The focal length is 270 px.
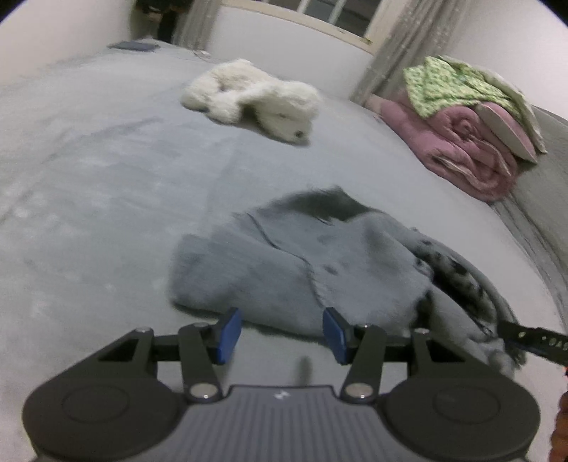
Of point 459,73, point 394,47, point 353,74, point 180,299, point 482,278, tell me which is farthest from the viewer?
point 353,74

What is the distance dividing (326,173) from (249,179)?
0.155 m

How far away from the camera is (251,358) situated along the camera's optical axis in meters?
0.170

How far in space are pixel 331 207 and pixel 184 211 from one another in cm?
15.9

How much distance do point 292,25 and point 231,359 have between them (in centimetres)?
247.8

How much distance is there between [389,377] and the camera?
7.65 inches

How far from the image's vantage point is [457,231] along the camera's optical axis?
0.495 m

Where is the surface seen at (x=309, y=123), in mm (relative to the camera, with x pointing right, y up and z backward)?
(53, 244, -465)

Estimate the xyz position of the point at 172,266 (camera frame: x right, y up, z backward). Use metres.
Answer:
(-0.085, -0.011, -0.196)

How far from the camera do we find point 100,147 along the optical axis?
263 millimetres

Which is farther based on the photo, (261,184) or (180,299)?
(261,184)

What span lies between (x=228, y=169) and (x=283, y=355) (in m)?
0.239

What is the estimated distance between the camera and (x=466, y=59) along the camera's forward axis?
4.290 ft

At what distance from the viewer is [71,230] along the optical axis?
176mm

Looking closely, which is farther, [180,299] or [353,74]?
[353,74]

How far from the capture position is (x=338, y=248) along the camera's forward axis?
0.249m

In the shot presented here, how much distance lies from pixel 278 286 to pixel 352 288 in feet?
0.205

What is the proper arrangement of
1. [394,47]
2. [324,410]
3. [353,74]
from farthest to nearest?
[353,74], [394,47], [324,410]

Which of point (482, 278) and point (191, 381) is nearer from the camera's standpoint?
point (191, 381)

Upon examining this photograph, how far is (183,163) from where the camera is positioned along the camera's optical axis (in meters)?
0.299

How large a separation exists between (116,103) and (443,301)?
575 mm

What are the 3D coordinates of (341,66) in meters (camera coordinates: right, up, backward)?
(0.518, 1.595, -1.846)

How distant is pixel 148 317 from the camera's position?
0.526 ft
